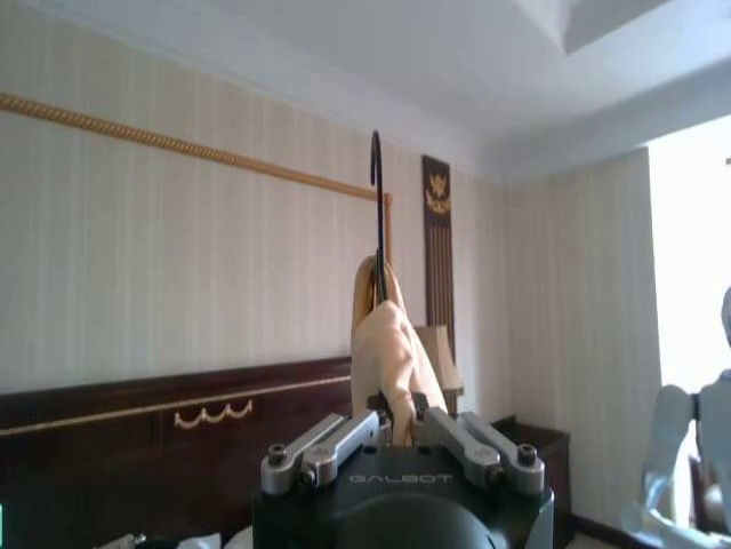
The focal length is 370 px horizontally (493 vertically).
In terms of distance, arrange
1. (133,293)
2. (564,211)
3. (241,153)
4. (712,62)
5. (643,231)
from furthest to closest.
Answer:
(564,211)
(643,231)
(712,62)
(241,153)
(133,293)

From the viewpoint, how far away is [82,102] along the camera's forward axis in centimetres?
148.2

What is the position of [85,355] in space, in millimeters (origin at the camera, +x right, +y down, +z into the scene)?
(-1117, 215, 1447)

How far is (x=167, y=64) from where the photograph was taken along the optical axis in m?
1.697

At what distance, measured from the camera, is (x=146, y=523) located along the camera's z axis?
1.505 meters

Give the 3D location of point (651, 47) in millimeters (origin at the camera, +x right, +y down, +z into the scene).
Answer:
(1669, -1039, 2178)

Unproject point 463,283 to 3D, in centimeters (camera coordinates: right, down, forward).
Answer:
(77.9, 0.6, 308.3)

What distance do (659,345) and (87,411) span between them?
11.380 feet

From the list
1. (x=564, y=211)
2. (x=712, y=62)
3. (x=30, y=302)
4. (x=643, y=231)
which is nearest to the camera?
(x=30, y=302)

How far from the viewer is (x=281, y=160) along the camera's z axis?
2051mm

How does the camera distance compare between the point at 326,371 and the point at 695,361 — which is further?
the point at 695,361

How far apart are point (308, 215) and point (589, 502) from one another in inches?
110.57

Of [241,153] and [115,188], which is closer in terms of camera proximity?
[115,188]

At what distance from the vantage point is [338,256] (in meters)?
2.269

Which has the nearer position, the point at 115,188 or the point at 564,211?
the point at 115,188

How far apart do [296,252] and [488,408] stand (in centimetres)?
207.7

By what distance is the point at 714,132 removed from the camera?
2.620 m

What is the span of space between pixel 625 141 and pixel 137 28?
10.526ft

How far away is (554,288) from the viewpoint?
128.56 inches

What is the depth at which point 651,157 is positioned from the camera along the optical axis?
9.263ft

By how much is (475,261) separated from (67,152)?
2.768m

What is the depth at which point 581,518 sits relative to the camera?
3.015 meters

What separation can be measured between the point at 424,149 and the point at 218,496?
7.206 ft
